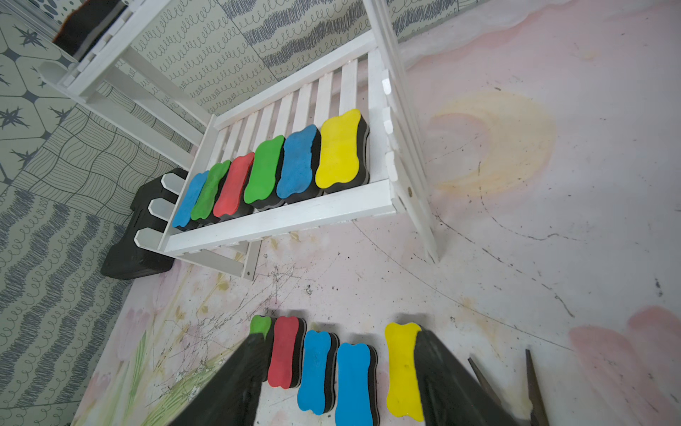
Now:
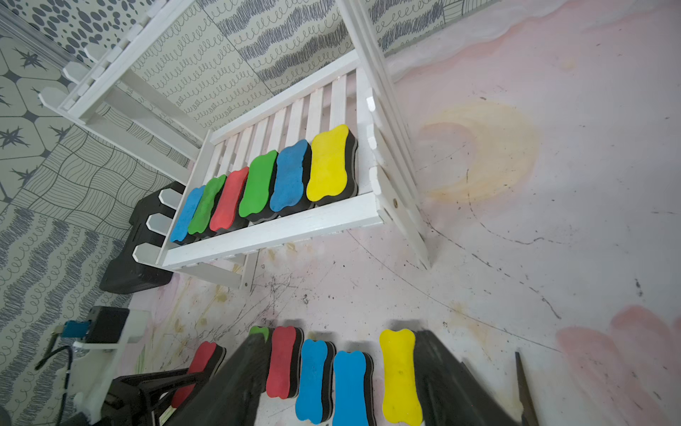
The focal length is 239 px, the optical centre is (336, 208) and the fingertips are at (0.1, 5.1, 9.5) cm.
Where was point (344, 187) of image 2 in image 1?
[355, 174]
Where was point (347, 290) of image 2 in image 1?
[351, 282]
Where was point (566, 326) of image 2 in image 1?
[580, 324]
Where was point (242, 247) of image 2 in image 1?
[247, 234]
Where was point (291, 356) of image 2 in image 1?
[294, 346]
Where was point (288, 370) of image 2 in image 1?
[290, 360]
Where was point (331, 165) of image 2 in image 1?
[341, 151]
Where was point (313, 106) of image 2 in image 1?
[322, 91]
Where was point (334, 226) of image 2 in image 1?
[344, 214]
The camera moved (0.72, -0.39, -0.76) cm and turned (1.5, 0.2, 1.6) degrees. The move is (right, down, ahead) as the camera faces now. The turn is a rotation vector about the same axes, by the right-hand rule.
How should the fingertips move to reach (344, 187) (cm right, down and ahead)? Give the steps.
Match in image 1: (355, 174)
Lens distortion: small
With the camera's turn undone = (355, 174) rotated by (-1.5, -0.2, -1.6) degrees = (353, 180)
Disparity in x = 353 - 344 = 9 px, too small to triangulate
Estimated depth ≈ 18.1 cm
Right of the camera ≈ 0.6 cm
Down from the camera ≈ -1.4 cm
From the fingertips = (right, down, depth) - fingertips = (0.6, -1.4, 18.1) - (0.1, 5.1, 9.5) = (0.5, -6.5, 8.6) cm
Between the fingers? no
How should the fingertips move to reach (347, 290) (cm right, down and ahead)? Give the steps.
Match in image 1: (351, 282)
Lens distortion: small
With the camera's turn undone = (351, 282) rotated by (-1.5, -0.2, -1.6) degrees = (352, 288)
Disparity in x = 352 - 347 = 5 px, too small to triangulate
Estimated depth ≈ 30.9 cm
Right of the camera ≈ 1.4 cm
Down from the camera ≈ 10.0 cm
From the fingertips = (right, down, depth) - fingertips = (1.4, 10.0, 30.9) - (0.1, 5.1, 9.5) = (1.3, 4.9, 21.4) cm
Between the fingers? no
